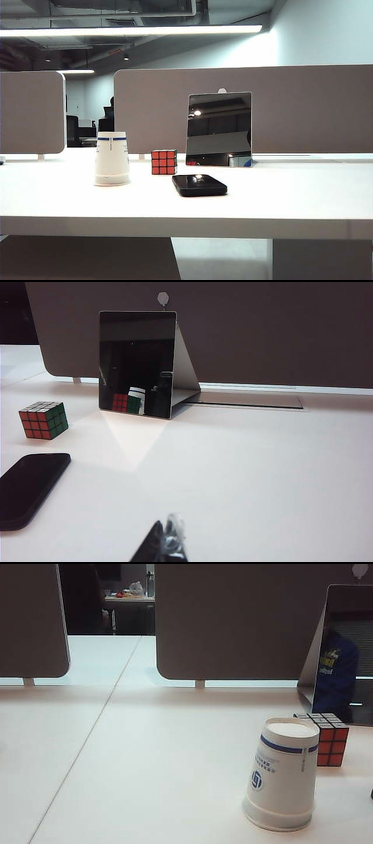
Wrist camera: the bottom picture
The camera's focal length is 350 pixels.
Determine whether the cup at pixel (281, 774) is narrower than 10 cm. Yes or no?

Yes

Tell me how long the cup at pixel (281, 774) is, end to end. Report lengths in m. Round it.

Roughly 0.12 m at its longest.

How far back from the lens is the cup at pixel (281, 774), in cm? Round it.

Close to 34 cm.

